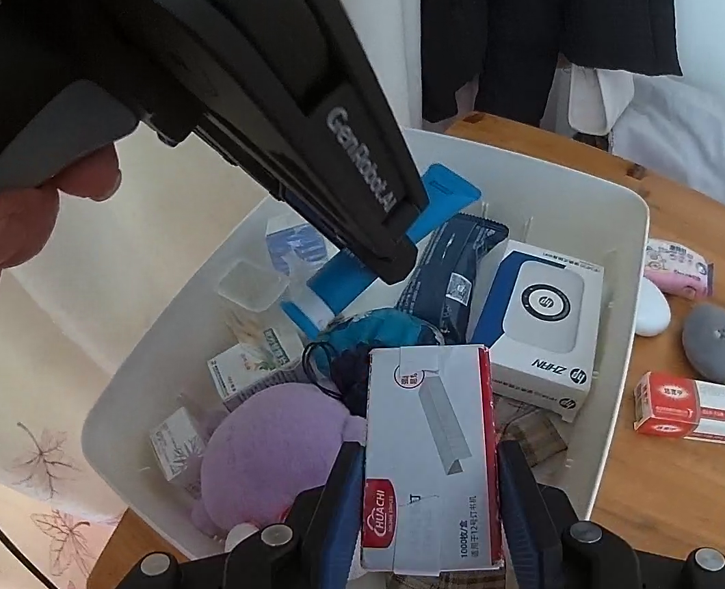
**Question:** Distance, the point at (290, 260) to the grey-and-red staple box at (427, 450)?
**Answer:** 17.6 cm or so.

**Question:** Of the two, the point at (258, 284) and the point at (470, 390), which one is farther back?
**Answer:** I'd go with the point at (258, 284).

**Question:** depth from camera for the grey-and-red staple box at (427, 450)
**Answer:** Looks like 11.0 cm.

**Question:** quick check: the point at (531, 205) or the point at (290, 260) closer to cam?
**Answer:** The point at (290, 260) is closest.

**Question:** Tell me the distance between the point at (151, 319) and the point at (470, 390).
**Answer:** It's about 27.5 cm.

